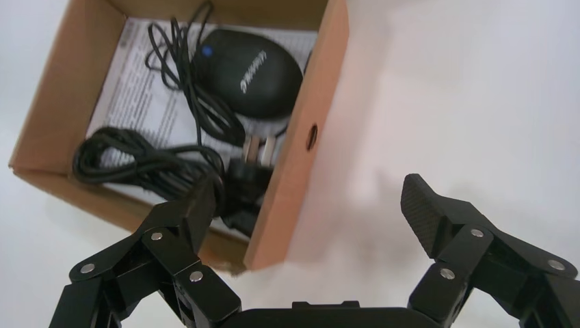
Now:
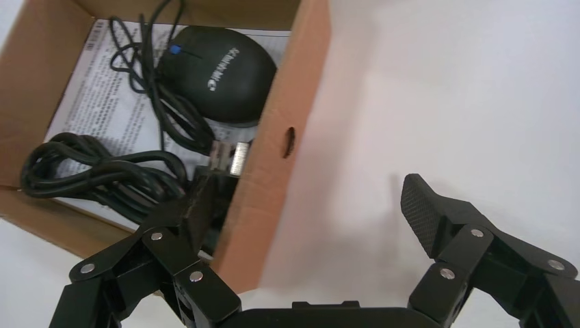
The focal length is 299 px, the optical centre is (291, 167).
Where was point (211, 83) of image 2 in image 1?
[242, 83]
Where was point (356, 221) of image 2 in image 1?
[370, 205]
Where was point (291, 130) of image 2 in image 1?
[314, 127]
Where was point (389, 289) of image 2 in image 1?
[398, 264]
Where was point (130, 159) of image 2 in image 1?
[168, 150]
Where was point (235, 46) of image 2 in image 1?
[263, 49]
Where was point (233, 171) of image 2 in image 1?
[263, 163]
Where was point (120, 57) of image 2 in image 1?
[154, 57]
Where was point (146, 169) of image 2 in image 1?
[187, 160]
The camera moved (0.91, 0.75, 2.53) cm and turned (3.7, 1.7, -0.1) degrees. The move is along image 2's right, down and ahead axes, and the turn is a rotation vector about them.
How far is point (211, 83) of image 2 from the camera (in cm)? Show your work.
In image 1: (242, 83)
Lens distortion: small
With the camera's turn undone = (242, 83) rotated by (-3.7, -1.7, 0.1) degrees = (234, 103)
Parallax in x = 234 − 211 = 23 px
Pixels from centre = 234 − 291 = -57 px
Depth = (focal length × move right − pixels from centre × move ahead) / parallax = (299 × 0.91 − (-57) × 2.53) / 23 = (272.09 − (-144.21)) / 23 = 416.3 / 23 = 18.1 cm
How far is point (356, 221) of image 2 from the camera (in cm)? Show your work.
In image 1: (370, 205)
Lens distortion: small
With the camera's turn undone = (370, 205) rotated by (-3.7, -1.7, 0.1) degrees = (361, 225)
Parallax in x = 361 − 356 = 5 px, too small to triangulate
Depth by eye ≈ 18.2 cm
